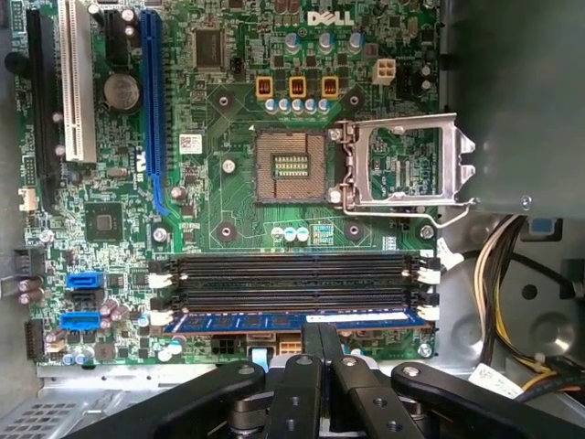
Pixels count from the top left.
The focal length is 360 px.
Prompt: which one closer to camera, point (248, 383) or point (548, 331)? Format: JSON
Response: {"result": "point (248, 383)"}

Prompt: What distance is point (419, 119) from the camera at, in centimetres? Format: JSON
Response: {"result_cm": 19.2}

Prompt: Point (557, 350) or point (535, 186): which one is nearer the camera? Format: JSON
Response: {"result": "point (535, 186)"}

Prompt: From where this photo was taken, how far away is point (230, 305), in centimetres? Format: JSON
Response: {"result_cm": 21.1}

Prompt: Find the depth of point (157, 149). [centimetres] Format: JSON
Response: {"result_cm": 20.1}

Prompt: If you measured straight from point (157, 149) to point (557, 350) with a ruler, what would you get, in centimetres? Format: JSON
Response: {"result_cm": 27.8}

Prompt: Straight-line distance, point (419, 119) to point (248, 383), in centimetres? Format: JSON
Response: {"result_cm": 15.7}

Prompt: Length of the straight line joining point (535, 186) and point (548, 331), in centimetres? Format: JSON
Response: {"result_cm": 14.1}

